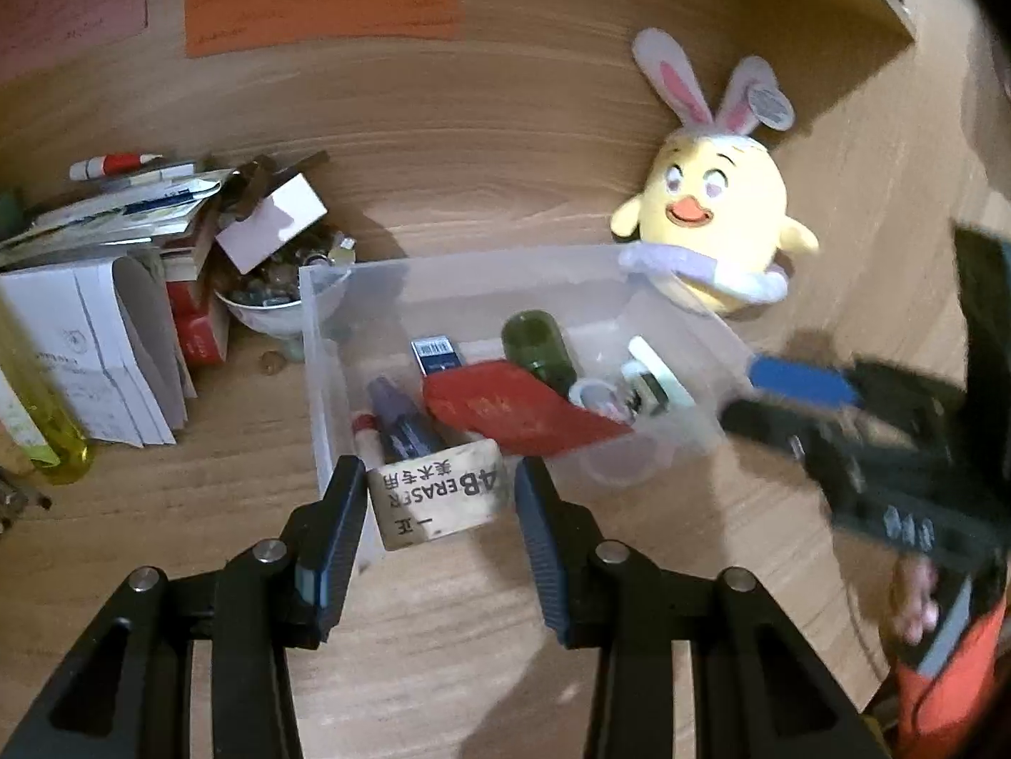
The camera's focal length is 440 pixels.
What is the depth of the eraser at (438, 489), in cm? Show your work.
Real span: about 2.4 cm
Endpoints: (429, 454), (450, 534)
Apparent span = sqrt((450 - 429)^2 + (534 - 454)^2) = 83 px
Depth = focal length * real span / apparent span = 440 * 2.4 / 83 = 12.7 cm
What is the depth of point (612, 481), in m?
0.221
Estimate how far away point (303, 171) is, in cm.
31.0
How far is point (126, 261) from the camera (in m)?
0.179
